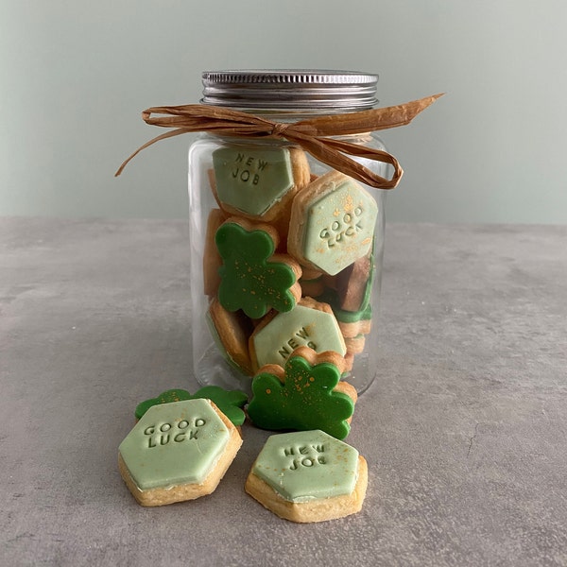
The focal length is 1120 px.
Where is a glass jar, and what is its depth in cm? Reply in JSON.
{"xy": [283, 234], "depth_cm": 44.1}
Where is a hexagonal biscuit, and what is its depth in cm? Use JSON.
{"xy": [308, 477], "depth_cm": 38.9}
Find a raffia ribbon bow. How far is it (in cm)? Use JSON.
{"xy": [296, 133], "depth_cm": 42.1}
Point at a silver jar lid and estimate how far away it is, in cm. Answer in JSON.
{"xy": [290, 90], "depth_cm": 42.1}
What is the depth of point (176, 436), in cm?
40.5
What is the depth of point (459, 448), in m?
0.43
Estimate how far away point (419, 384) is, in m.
0.49
